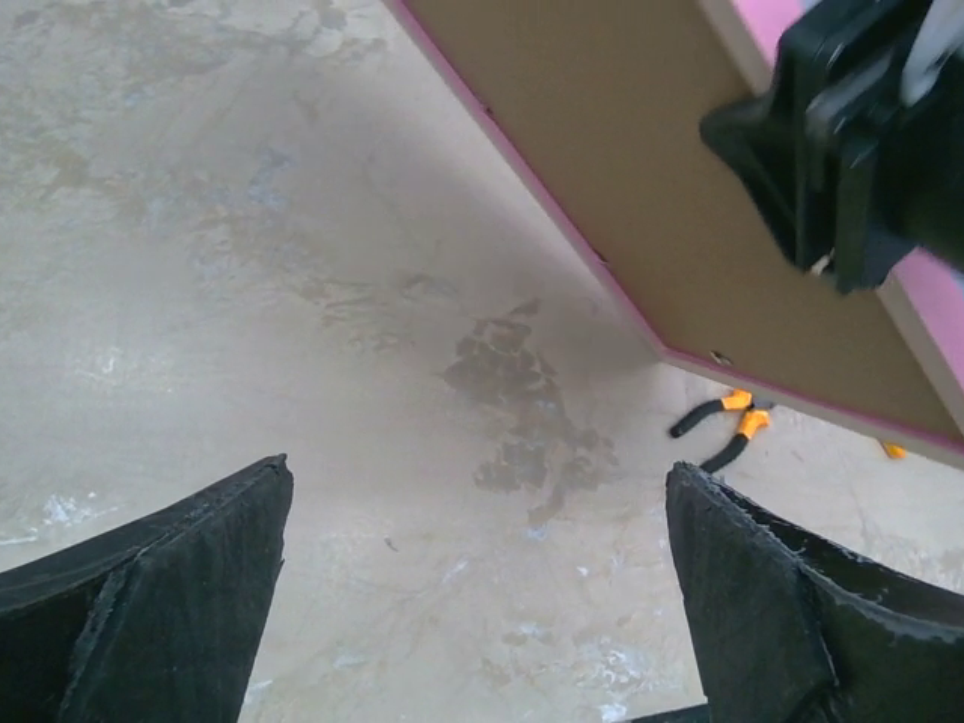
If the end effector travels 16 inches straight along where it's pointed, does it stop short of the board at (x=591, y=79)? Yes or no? no
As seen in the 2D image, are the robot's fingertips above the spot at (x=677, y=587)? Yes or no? yes
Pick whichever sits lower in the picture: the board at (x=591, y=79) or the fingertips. the fingertips
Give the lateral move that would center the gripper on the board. right 1.8 inches
